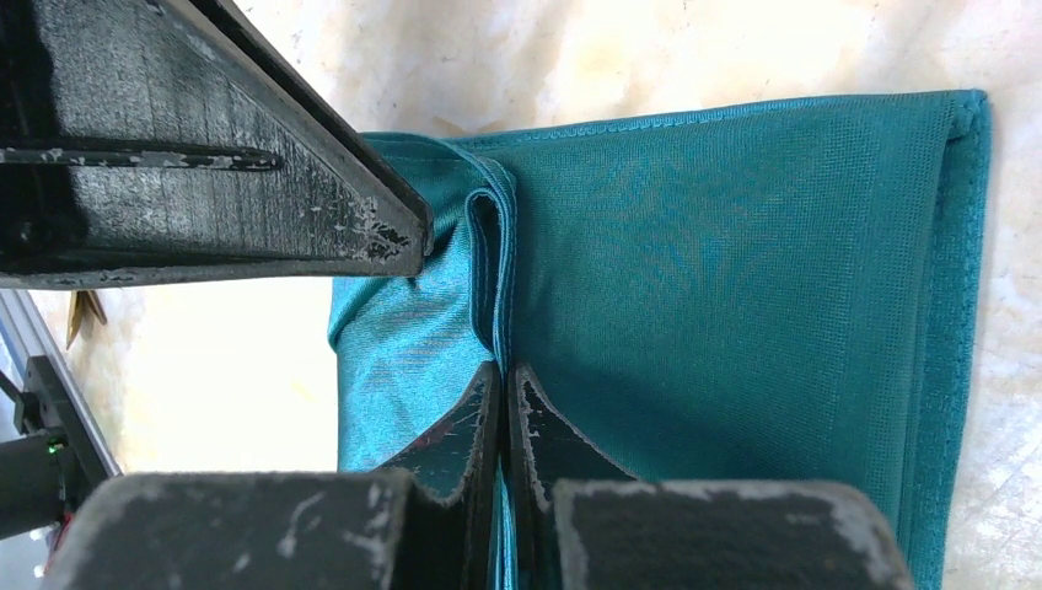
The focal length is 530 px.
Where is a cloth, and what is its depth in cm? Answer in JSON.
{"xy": [714, 258], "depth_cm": 11.8}
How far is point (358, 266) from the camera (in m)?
0.12
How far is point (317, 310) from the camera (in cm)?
21.0
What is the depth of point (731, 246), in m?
0.12
